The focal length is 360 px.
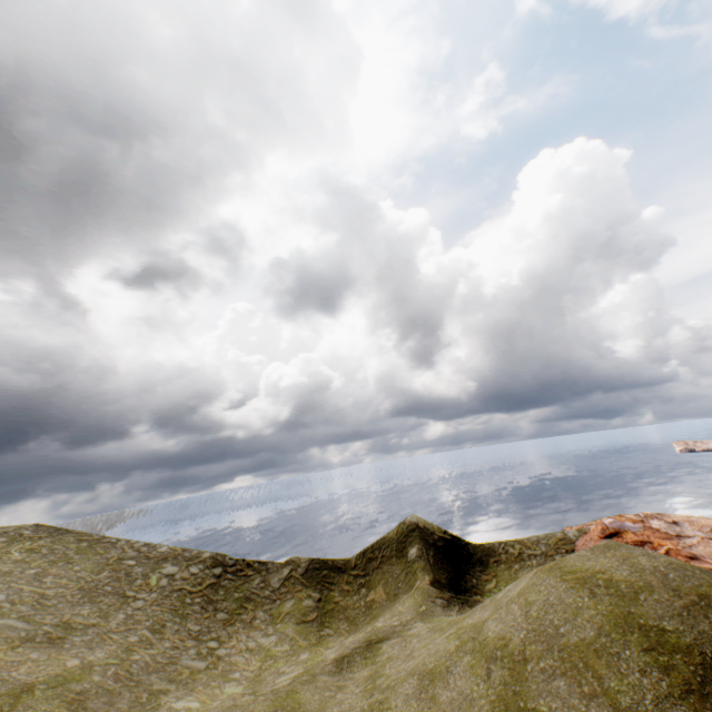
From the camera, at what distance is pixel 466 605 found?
2205 centimetres

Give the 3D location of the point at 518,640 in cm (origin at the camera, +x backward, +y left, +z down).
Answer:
(-891, -408, 711)

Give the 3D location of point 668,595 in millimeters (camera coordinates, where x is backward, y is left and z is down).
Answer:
(-8297, -7273, 5587)

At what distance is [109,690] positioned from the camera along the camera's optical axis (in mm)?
14086

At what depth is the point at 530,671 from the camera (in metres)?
8.03

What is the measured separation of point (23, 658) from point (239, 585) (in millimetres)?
13597

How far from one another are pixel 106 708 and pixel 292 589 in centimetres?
1434

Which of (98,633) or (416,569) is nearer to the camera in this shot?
(98,633)

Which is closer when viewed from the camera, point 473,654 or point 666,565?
point 666,565

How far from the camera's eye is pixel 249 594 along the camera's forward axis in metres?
25.5

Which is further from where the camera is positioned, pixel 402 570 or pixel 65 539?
pixel 65 539

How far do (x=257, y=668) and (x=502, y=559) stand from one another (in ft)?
60.9

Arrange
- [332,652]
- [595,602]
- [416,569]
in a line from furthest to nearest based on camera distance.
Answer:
[416,569]
[332,652]
[595,602]

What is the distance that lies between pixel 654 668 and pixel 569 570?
353 cm

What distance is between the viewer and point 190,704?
14.3 m

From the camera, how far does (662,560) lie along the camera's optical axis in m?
9.35

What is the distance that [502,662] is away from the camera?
8.61 metres

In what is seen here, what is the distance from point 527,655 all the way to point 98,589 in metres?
25.5

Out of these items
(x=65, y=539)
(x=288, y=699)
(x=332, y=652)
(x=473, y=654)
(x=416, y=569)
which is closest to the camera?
(x=473, y=654)

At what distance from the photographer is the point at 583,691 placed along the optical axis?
712 centimetres

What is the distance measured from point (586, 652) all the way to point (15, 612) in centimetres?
2467

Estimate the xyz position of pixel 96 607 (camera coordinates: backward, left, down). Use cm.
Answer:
(-2036, 1486, 1441)

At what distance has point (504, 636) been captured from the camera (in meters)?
9.23
